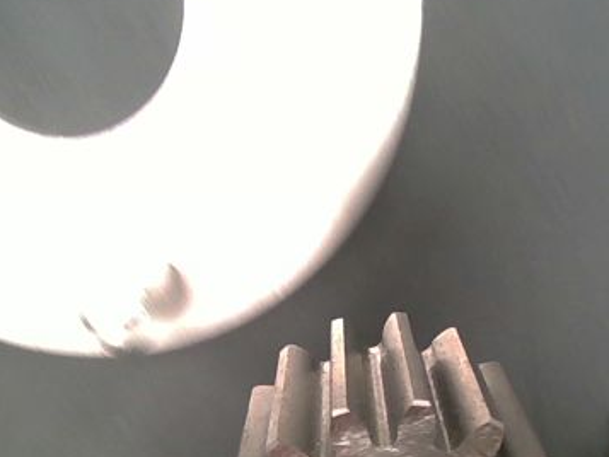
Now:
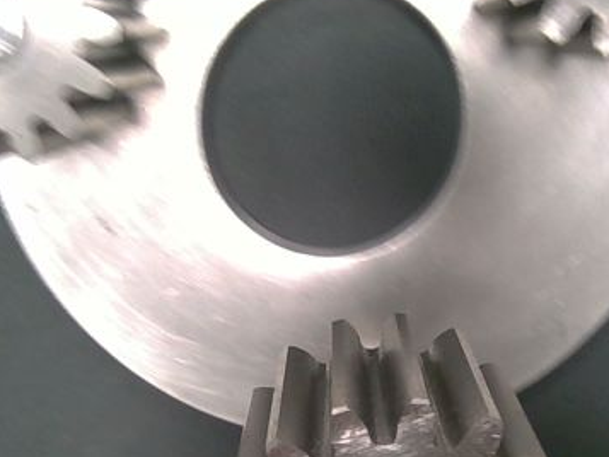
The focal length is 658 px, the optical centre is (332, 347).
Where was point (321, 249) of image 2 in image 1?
[79, 141]
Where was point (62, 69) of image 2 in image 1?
out of view
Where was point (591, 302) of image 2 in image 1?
[351, 170]
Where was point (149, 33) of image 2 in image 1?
out of view
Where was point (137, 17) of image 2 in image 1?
out of view
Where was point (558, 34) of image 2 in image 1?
out of view
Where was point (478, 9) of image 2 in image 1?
out of view
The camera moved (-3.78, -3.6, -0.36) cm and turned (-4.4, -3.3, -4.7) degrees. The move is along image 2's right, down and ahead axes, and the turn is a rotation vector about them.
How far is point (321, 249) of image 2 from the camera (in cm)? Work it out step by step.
Same point in image 1: (79, 141)
Lens distortion: small
Corrected for the turn = (79, 141) rotated by (4.4, 3.3, 4.7) degrees = (135, 70)
Shift in x = 135 - 321 = -186 px
Pixels from centre = 135 - 332 = -197 px
Depth = (focal length · move right - pixels from centre · move ahead) / shift = (658 · (-3.78) - (-197) · (-0.36)) / (-186) = (-2487.24 - 70.92) / (-186) = -2558.16 / (-186) = 13.8 cm
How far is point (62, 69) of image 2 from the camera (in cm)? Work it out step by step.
Same point in image 1: out of view, so can't triangulate
Depth by eye ≈ 9.4 cm
